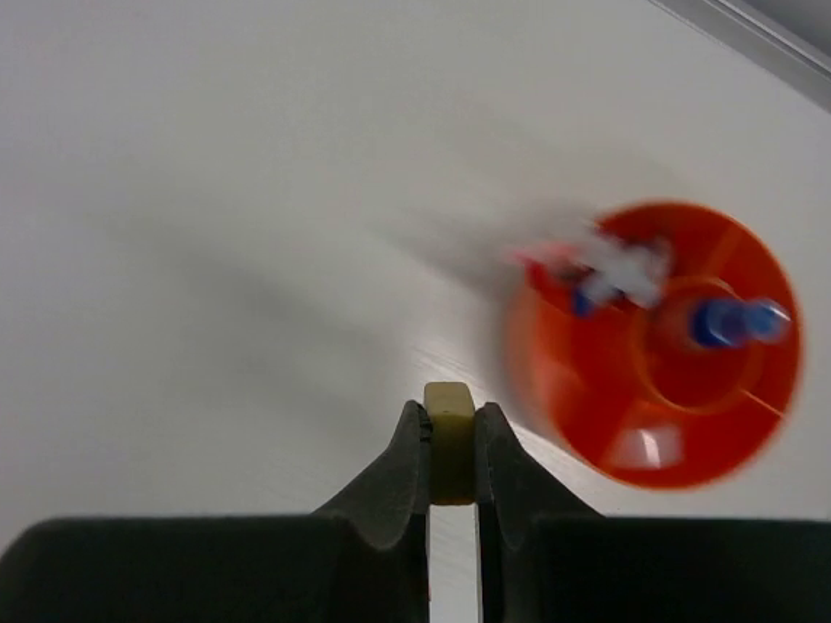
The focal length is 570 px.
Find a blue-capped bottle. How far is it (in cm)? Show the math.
Pixel: (731, 323)
Endpoints: (690, 323), (789, 323)
Size in pixels = 789 − 690 = 99 px
Real size ≈ 4.1 cm
Depth = focal length × real size / size in pixels = 570 × 4.1 / 99 = 23.6 cm
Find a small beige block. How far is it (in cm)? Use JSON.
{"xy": [451, 442], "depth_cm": 12.6}
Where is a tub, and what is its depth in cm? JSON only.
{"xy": [564, 388], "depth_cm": 35.1}
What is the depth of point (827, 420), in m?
0.402
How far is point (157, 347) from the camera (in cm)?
34.1
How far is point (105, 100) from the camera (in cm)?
34.1
